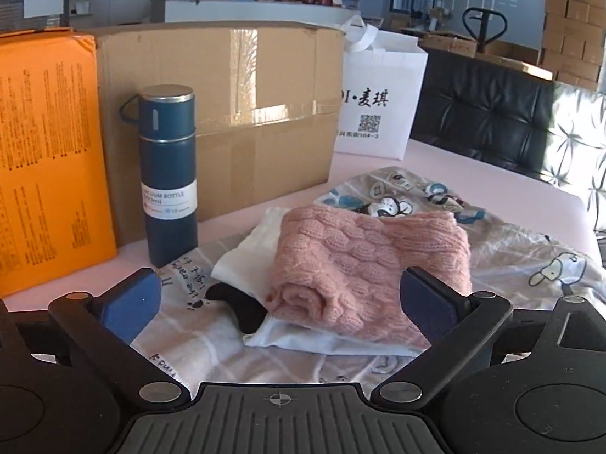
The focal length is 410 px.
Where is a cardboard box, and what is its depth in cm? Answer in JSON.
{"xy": [267, 83], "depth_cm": 58.6}
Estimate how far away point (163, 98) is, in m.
0.40
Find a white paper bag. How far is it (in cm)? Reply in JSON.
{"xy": [385, 63], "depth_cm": 74.7}
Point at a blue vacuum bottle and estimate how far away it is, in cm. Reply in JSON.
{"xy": [166, 108], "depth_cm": 40.5}
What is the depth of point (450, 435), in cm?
4.8
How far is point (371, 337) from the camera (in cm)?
34.6
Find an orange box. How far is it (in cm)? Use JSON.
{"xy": [13, 113], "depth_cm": 35.3}
